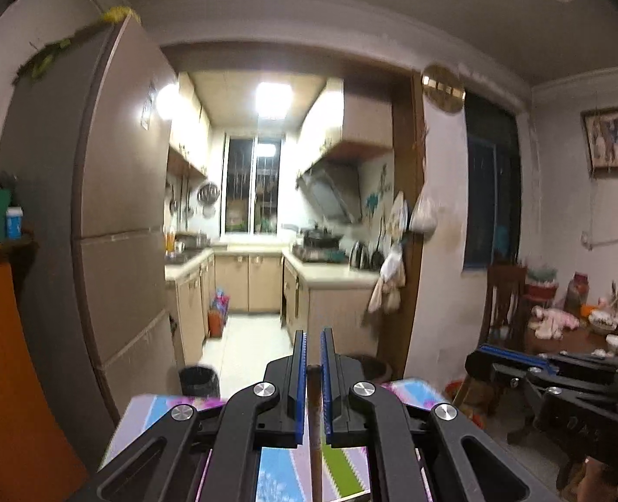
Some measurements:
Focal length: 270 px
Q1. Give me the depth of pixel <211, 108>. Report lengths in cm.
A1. Estimated at 248.8 centimeters.

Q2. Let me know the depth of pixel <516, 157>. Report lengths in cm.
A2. I'd say 167.0 centimeters.

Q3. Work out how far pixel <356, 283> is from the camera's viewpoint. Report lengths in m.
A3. That's 1.661 meters.

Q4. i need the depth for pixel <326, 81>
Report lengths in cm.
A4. Close to 193.4 centimeters.

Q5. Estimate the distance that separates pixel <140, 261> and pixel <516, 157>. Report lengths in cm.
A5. That's roughly 265.4 centimeters.

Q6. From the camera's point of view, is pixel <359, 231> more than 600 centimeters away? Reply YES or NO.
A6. NO

